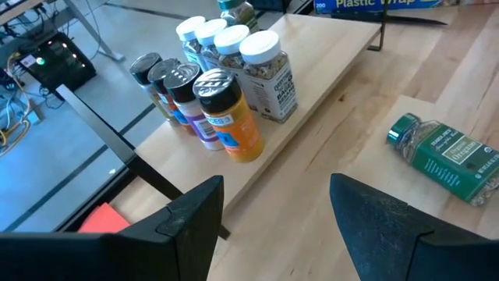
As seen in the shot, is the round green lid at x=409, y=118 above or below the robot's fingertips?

Above.

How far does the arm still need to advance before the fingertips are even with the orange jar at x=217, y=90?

Around 14.0 cm.

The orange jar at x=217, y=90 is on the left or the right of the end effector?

Left.

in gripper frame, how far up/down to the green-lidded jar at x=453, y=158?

4.3 cm down.

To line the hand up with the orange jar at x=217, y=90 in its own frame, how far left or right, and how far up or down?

4.2 cm left; 2.1 cm up.

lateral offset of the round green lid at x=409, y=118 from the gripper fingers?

17.1 cm right.

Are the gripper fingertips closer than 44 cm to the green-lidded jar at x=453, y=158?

Yes.

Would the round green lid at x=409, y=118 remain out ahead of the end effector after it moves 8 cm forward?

Yes.

